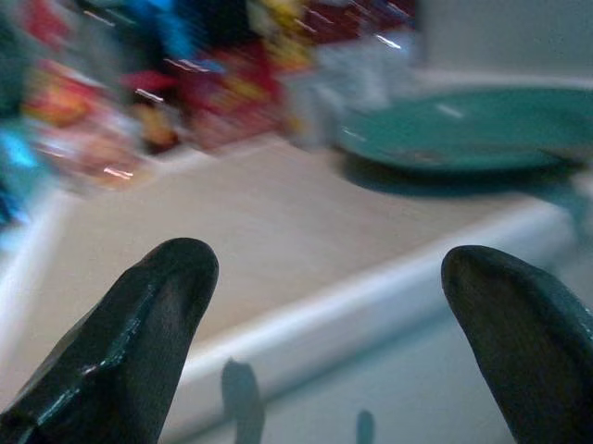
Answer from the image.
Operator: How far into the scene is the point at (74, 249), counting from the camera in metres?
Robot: approx. 0.314 m
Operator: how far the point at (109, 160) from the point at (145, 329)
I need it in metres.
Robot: approx. 0.416 m
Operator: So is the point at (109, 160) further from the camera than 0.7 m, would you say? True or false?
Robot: false
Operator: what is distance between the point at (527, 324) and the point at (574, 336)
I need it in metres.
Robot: approx. 0.009 m
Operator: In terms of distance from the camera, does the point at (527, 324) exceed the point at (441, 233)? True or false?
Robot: false
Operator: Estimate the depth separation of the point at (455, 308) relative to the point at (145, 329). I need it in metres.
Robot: approx. 0.033 m
